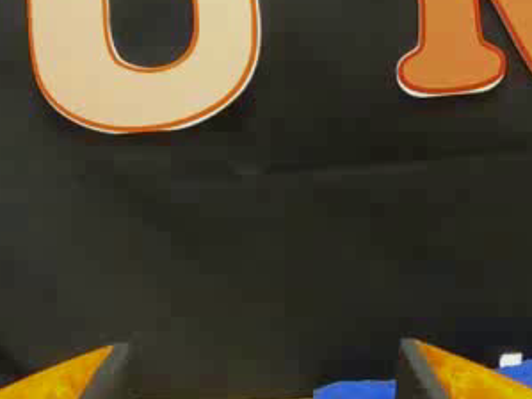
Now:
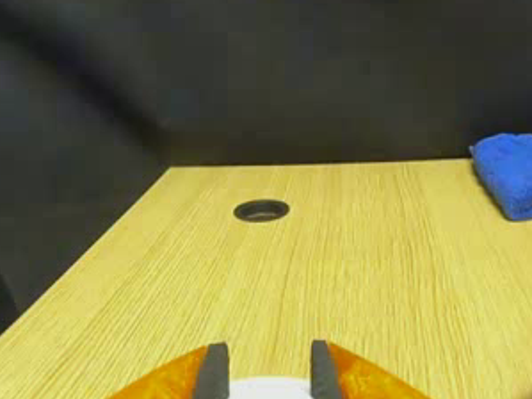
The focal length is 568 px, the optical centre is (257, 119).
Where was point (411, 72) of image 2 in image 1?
[245, 328]
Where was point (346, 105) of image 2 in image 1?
[186, 357]
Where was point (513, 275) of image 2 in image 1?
out of view
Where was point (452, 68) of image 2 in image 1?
[284, 323]
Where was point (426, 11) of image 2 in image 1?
[253, 273]
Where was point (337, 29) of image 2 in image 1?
[170, 291]
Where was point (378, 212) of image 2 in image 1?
out of view
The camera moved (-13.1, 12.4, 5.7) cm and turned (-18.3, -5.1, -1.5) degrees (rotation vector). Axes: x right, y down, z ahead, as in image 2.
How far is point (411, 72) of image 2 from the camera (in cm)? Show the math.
In image 1: (245, 328)
Lens distortion: too large to triangulate
Depth ≈ 60.9 cm
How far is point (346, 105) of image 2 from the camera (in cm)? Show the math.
In image 1: (186, 357)
Lens distortion: too large to triangulate
Depth ≈ 63.6 cm
